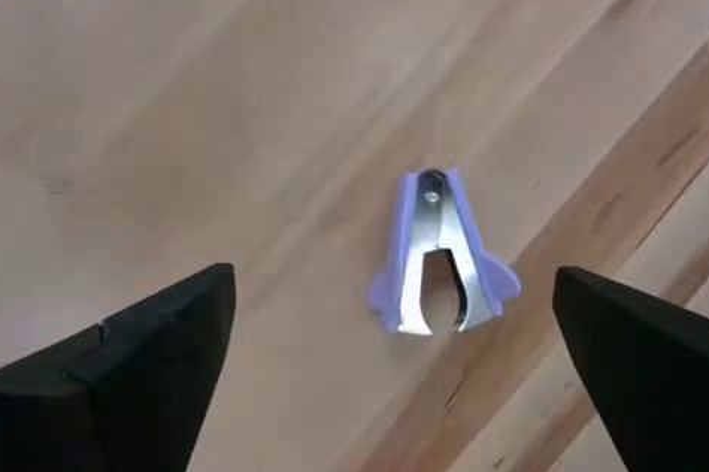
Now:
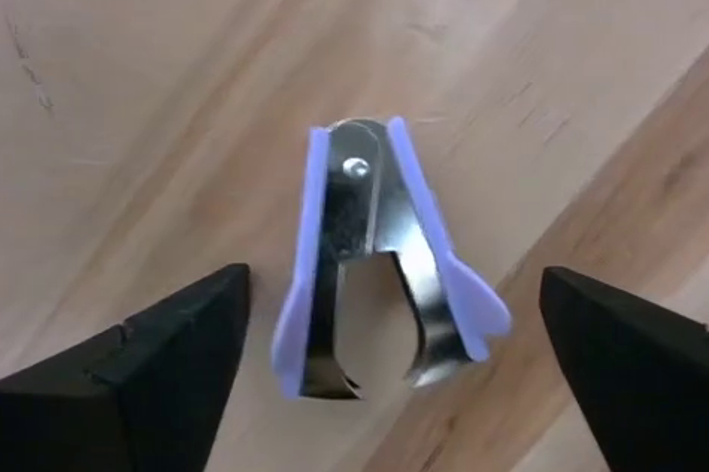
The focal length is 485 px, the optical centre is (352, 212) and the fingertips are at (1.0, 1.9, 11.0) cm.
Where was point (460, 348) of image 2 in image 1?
[486, 307]
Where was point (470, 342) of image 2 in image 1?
[493, 304]
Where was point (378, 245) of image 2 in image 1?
[439, 244]
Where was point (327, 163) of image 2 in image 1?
[416, 195]
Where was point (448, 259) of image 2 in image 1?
[481, 253]
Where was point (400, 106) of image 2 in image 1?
[450, 161]
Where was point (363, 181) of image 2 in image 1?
[433, 206]
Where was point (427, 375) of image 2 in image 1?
[466, 323]
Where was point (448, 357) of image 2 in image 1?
[479, 313]
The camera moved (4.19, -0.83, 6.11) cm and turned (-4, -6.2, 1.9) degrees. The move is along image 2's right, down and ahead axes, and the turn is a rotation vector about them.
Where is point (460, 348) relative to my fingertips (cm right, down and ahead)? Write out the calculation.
In image 1: (486, 307)
Lens distortion: small
Without the rotation = (486, 307) rotated by (4, 6.2, -1.9) degrees = (545, 270)
Disparity in x = 545 - 460 = 85 px
Pixels from centre = 545 - 352 = 193 px
Depth = (focal length * move right - pixels from centre * move ahead) / disparity = (485 * 4.19 - 193 * 6.11) / 85 = (2032.15 - 1179.23) / 85 = 852.92 / 85 = 10.0 cm
Right of the camera = (x - centre x) * depth / focal length = (460 - 352) * 10.0 / 485 = 2.2 cm
Down from the camera = (y - centre y) * depth / focal length = (348 - 212) * 10.0 / 485 = 2.8 cm
From the fingertips = (right, down, depth) - fingertips = (2.2, 2.8, 10.0) - (1.0, 1.9, 11.0) = (1.2, 0.9, -1.0) cm
If I closed now, would that point be between the fingertips? yes
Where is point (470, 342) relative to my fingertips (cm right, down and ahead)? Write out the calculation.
In image 1: (493, 304)
Lens distortion: small
Without the rotation = (493, 304) rotated by (4, 6.2, -1.9) degrees = (553, 266)
Disparity in x = 553 - 470 = 83 px
Pixels from centre = 553 - 352 = 201 px
Depth = (focal length * move right - pixels from centre * move ahead) / disparity = (485 * 4.19 - 201 * 6.11) / 83 = (2032.15 - 1228.11) / 83 = 804.04 / 83 = 9.7 cm
Right of the camera = (x - centre x) * depth / focal length = (470 - 352) * 9.7 / 485 = 2.4 cm
Down from the camera = (y - centre y) * depth / focal length = (342 - 212) * 9.7 / 485 = 2.6 cm
From the fingertips = (right, down, depth) - fingertips = (2.4, 2.6, 9.7) - (1.0, 1.9, 11.0) = (1.4, 0.7, -1.3) cm
If I closed now, would that point be between the fingertips? yes
